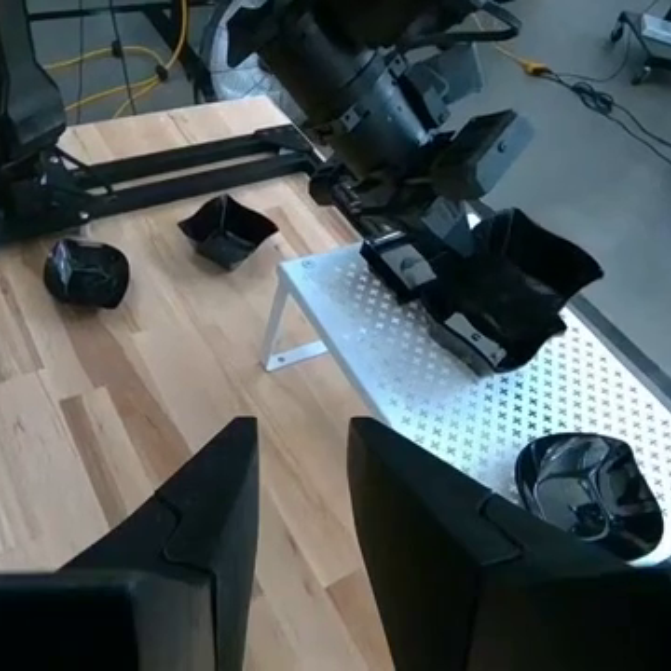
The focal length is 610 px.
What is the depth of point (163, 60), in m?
2.633
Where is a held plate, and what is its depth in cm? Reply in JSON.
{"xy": [507, 280], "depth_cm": 45.2}
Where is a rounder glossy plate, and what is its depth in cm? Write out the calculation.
Location: (589, 491)
Edge pixels: (520, 451), (664, 520)
Apparent size = √((664 − 520)² + (520 − 451)²) = 160 px
Actual size ≈ 9.4 cm
Depth = focal length × actual size ÷ apparent size = 610 × 9.4 ÷ 160 = 35.8 cm
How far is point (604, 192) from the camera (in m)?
2.532
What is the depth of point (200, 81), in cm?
215.3
